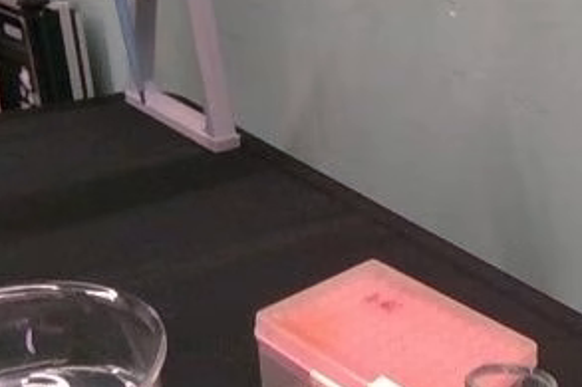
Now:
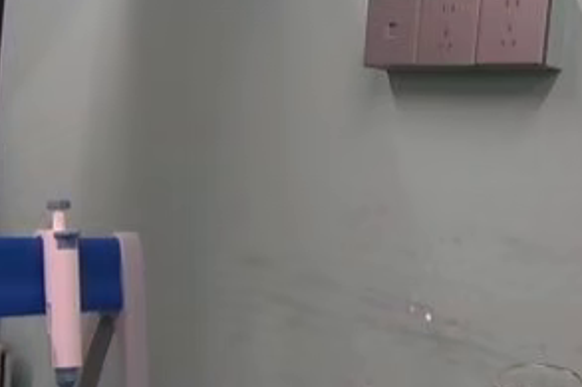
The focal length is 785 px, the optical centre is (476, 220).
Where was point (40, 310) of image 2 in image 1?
out of view
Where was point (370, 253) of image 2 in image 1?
out of view
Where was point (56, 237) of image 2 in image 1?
out of view
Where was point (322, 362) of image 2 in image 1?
out of view
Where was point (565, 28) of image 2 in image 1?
out of view
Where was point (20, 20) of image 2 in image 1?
out of view
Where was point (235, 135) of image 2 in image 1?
out of view
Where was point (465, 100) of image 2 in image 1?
out of view
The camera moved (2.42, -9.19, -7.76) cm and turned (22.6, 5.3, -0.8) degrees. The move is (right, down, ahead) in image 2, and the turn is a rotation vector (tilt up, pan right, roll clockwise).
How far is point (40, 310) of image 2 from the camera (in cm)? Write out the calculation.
Match in image 1: out of view, so can't triangulate
Depth ~ 68.0 cm
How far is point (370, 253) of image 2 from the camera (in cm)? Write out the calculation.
Match in image 1: out of view, so can't triangulate
Depth ~ 98.6 cm
